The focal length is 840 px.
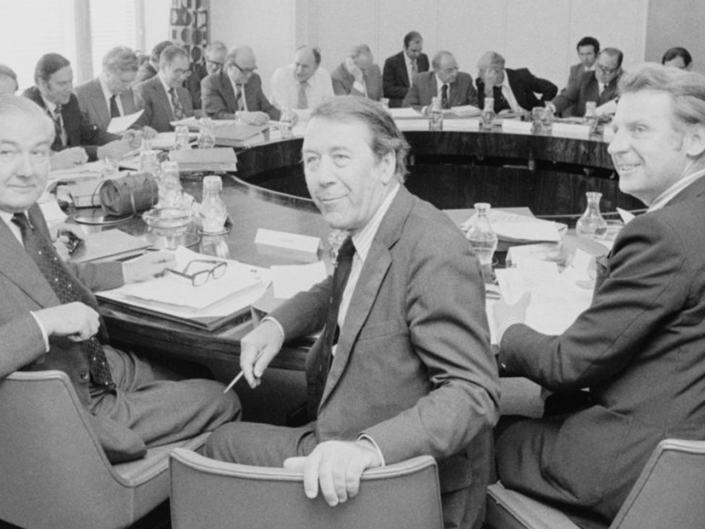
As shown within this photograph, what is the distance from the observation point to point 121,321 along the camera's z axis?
2141mm

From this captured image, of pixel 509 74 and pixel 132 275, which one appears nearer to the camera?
pixel 132 275

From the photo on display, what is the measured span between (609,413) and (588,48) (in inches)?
251

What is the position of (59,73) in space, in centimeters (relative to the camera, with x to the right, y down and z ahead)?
(-156, -102, 442)

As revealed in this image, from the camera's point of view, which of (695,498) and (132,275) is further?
(132,275)

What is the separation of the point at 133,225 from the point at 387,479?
2.04 meters

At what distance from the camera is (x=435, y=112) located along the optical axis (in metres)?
5.85

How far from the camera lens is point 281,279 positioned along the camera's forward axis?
2278 mm

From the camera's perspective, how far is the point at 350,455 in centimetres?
130

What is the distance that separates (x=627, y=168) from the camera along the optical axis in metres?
1.89

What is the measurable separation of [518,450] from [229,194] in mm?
2104

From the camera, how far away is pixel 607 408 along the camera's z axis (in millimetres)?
1711

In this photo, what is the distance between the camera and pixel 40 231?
2.15m

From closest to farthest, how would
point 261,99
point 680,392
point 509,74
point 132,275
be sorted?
1. point 680,392
2. point 132,275
3. point 261,99
4. point 509,74

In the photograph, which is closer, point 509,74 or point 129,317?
point 129,317

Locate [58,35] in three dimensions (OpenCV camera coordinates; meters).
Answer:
(-2.70, -2.11, 7.61)

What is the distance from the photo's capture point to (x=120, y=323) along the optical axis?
2151mm

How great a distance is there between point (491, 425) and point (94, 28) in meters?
7.50

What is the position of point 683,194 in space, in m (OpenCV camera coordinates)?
(0.69, -0.15, 1.71)

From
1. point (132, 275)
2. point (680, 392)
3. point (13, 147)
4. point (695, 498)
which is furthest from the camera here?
point (132, 275)

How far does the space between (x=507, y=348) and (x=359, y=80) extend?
6013 millimetres

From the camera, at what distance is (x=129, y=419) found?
2021 mm

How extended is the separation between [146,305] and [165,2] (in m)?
7.12
